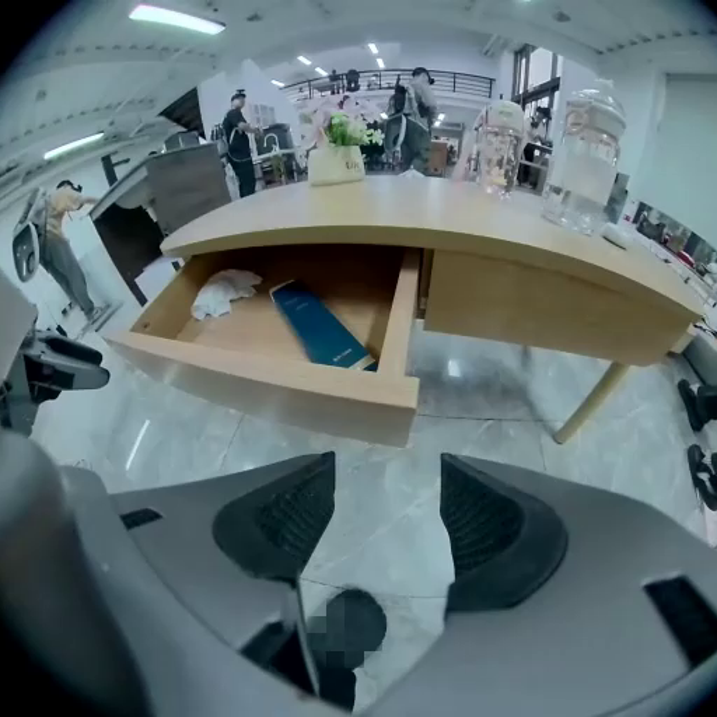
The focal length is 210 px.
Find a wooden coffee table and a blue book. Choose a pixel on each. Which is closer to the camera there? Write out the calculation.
Wooden coffee table: pixel (499, 224), depth ≈ 16.2 cm
Blue book: pixel (321, 325), depth ≈ 20.4 cm
Compare the depths: 16.2 < 20.4
Closer to the camera: wooden coffee table
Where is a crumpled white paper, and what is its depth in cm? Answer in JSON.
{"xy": [226, 293], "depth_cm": 26.1}
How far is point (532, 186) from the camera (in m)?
2.740
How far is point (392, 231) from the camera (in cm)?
14.8
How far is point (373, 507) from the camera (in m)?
0.384
